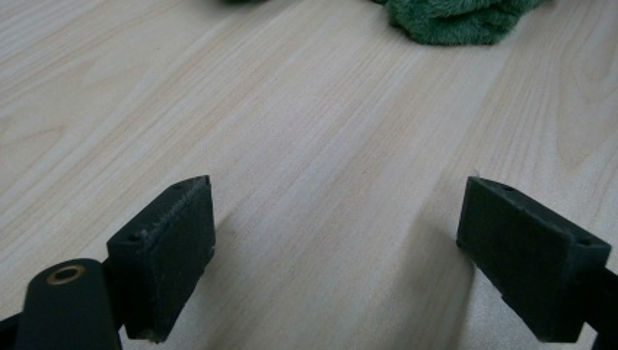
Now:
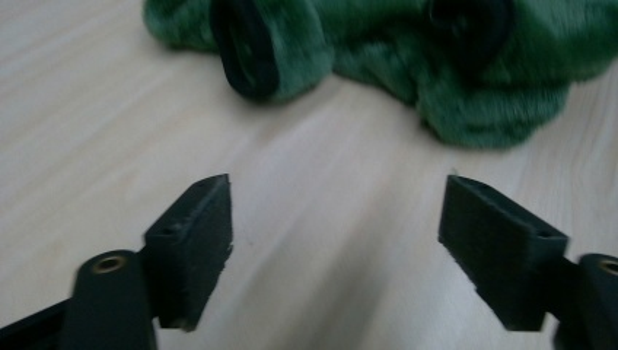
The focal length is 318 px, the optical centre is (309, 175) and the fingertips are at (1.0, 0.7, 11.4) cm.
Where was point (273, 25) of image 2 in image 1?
out of view
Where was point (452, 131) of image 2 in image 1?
[423, 26]
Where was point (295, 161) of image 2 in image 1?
[260, 50]
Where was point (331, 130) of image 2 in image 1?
[301, 24]
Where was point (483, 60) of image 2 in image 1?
out of view
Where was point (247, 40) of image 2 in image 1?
out of view
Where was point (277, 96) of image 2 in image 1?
out of view
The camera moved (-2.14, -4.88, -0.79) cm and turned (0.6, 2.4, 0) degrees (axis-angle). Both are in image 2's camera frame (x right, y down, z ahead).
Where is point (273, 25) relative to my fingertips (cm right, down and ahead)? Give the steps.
In image 1: out of view, so can't triangulate
Estimated depth ≈ 14.9 cm
Right of the camera = (x − centre x) × depth / focal length = (273 − 309) × 14.9 / 318 = -1.7 cm
Down from the camera = (y − centre y) × depth / focal length = (25 − 175) × 14.9 / 318 = -7.0 cm
Offset = (right, down, depth) − fingertips = (-1.7, -7.0, 14.9) − (1.0, 0.7, 11.4) = (-2.7, -7.7, 3.5) cm
Is that point where the fingertips would close? no
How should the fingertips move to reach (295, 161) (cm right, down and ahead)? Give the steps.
In image 1: (260, 50)
Lens distortion: small
With the camera's turn undone = (260, 50) rotated by (-0.6, -2.4, 0) degrees = (246, 53)
Shift in y = 53 − 161 = -108 px
Pixels from centre = 53 − 175 = -122 px
Depth = (focal length × move down − pixels from centre × move ahead) / shift = (318 × (-4.88) − (-122) × (-0.79)) / (-108) = (-1551.84 − 96.38) / (-108) = -1648.22 / (-108) = 15.3 cm
Right of the camera = (x − centre x) × depth / focal length = (295 − 309) × 15.3 / 318 = -0.7 cm
Down from the camera = (y − centre y) × depth / focal length = (161 − 175) × 15.3 / 318 = -0.7 cm
Offset = (right, down, depth) − fingertips = (-0.7, -0.7, 15.3) − (1.0, 0.7, 11.4) = (-1.7, -1.4, 3.9) cm
Is that point where the fingertips would close? no
